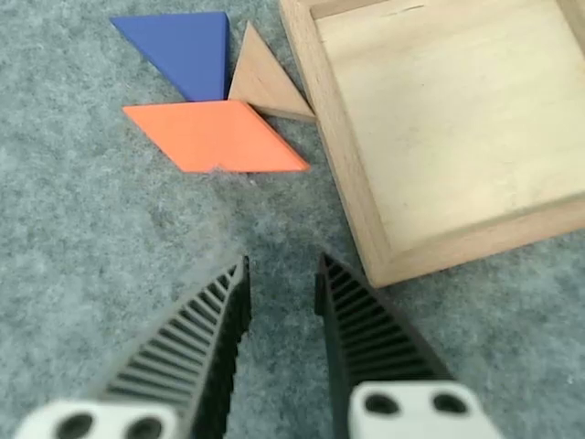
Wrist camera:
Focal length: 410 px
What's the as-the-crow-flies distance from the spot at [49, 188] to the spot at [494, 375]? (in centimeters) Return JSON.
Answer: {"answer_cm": 16.7}
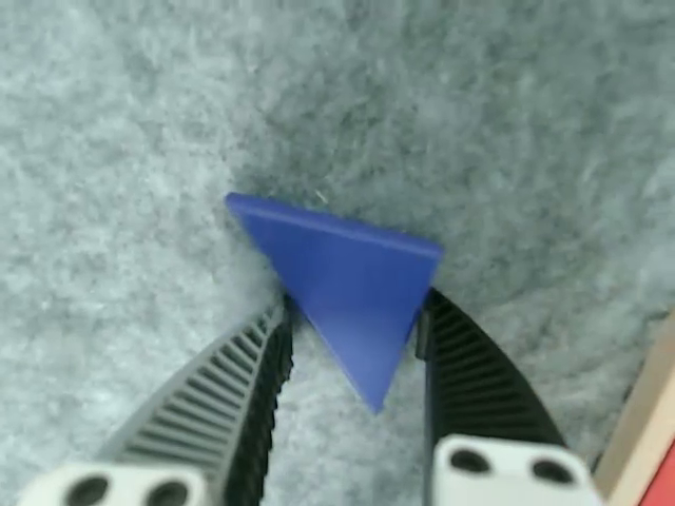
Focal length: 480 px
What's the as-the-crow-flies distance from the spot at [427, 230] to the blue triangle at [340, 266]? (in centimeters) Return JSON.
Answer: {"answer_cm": 2.1}
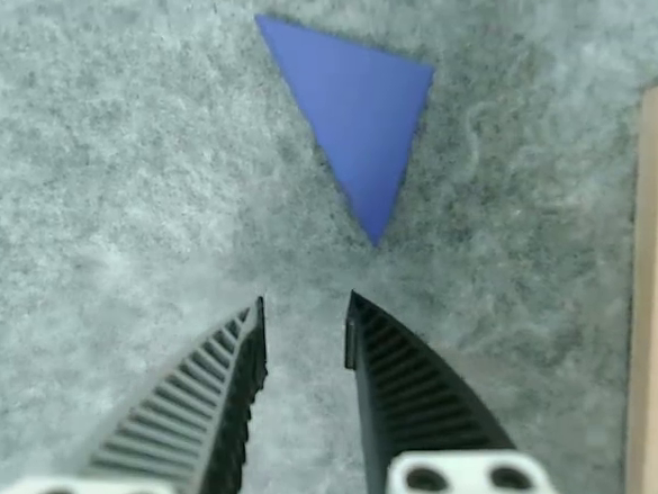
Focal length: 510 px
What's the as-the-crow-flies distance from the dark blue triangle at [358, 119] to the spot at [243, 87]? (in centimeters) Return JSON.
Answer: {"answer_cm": 3.2}
